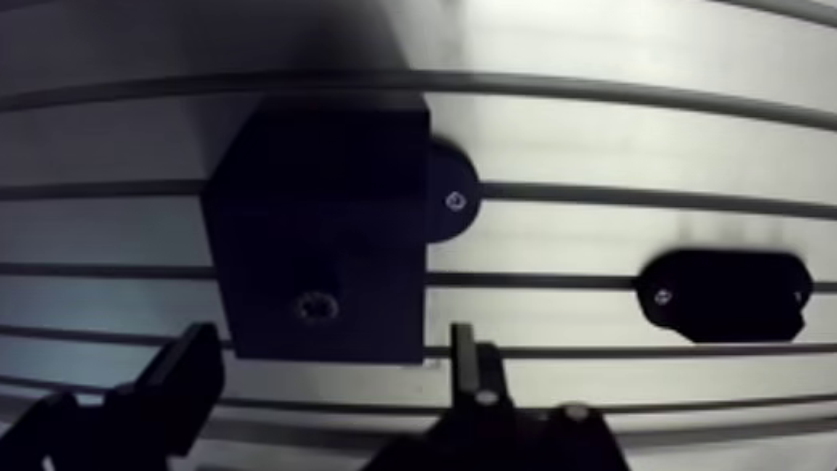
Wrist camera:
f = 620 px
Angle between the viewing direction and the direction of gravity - 35 deg
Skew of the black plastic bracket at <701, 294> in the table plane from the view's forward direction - 87 deg
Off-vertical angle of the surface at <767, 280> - 27 deg
